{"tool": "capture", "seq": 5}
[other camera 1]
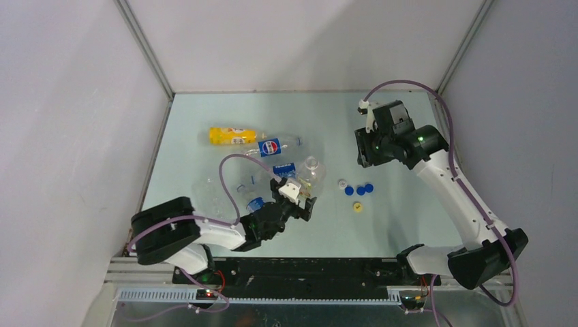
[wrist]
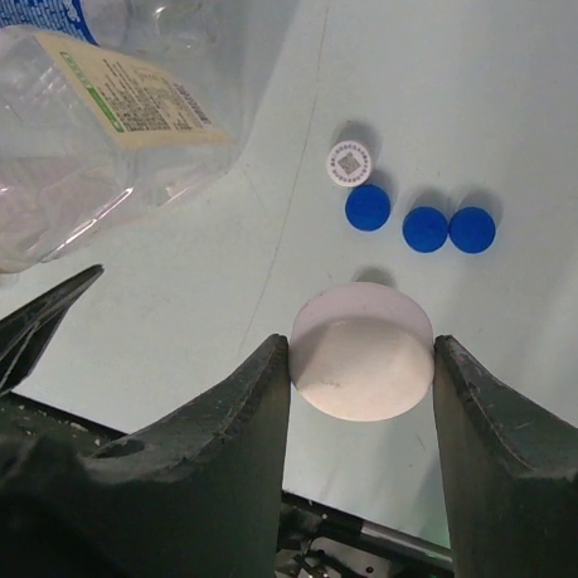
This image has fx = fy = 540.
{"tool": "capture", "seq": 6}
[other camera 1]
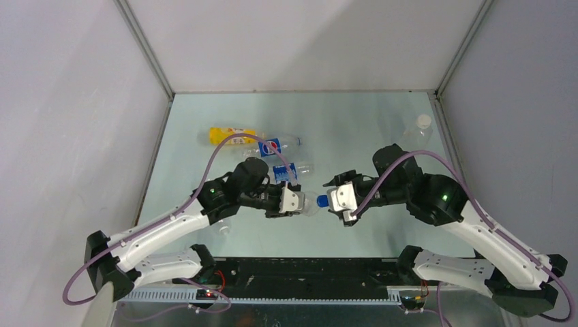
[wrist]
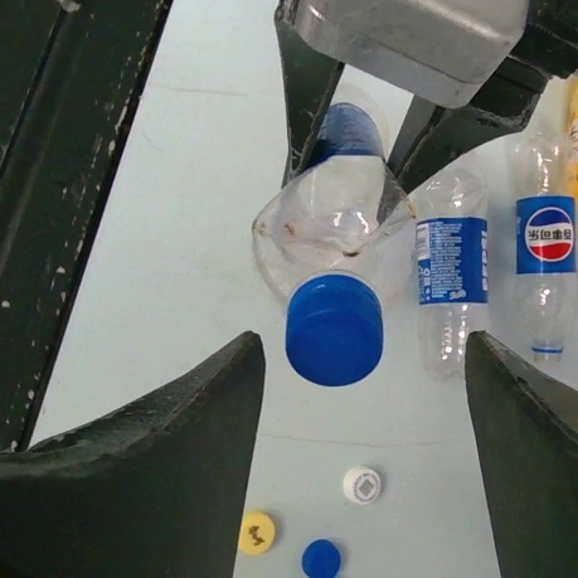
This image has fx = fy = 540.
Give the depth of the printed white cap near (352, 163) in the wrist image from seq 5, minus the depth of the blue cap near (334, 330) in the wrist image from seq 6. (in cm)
18.9
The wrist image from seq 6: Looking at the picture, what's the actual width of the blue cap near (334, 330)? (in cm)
2.9
